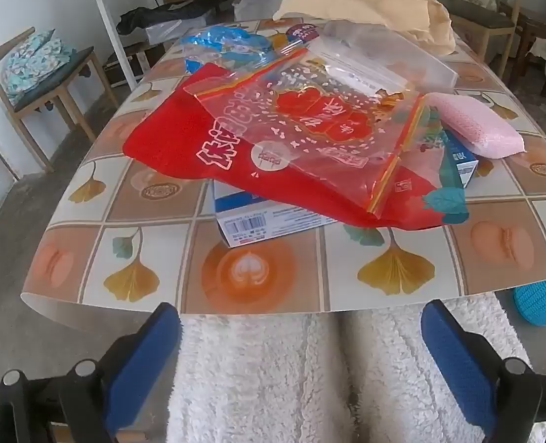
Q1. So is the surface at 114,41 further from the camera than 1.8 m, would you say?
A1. no

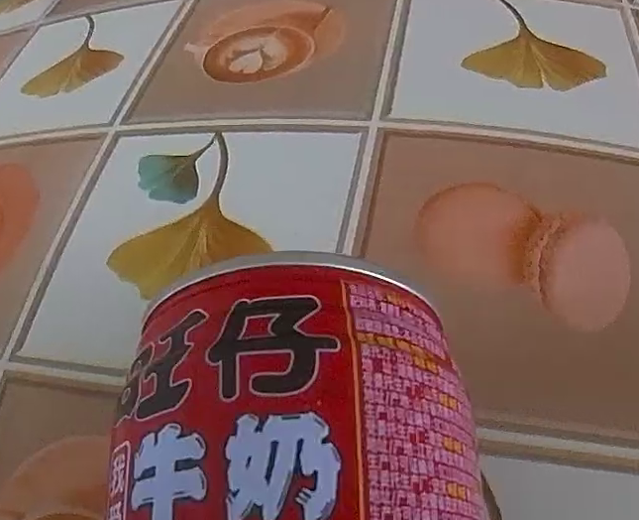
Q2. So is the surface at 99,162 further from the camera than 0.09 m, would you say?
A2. yes

